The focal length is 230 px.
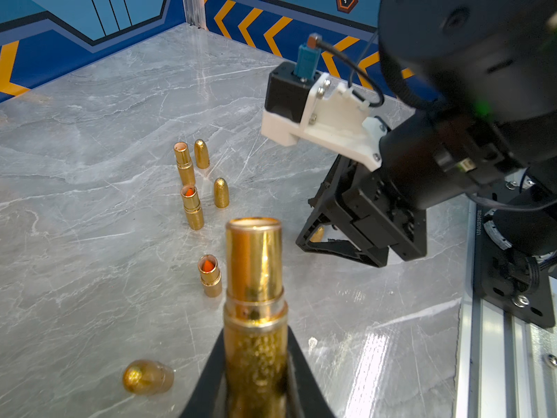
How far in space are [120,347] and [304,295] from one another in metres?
0.177

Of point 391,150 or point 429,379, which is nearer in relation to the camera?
point 391,150

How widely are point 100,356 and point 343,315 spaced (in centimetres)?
22.6

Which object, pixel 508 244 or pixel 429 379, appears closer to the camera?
pixel 429 379

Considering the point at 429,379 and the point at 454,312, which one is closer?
the point at 429,379

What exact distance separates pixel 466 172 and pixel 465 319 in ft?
0.621

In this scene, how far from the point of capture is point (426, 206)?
17.8cm

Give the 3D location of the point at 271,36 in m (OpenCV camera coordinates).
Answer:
(-0.020, -0.417, 0.597)

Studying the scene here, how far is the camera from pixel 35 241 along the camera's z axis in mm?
236

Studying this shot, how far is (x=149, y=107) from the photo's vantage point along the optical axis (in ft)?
1.264

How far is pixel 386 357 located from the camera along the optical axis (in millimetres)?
231

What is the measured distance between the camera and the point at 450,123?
0.144 metres

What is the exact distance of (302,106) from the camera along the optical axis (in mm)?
165

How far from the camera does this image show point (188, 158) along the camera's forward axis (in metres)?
0.269

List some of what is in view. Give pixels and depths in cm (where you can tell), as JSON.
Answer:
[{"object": "gold lipstick", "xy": [253, 260], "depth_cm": 6.2}, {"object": "cap", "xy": [316, 234]}]

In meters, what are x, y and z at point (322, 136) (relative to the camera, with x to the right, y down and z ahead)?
(0.030, -0.049, 0.172)

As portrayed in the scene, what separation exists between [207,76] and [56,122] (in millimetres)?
270

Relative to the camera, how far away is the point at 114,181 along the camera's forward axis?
29.3 centimetres
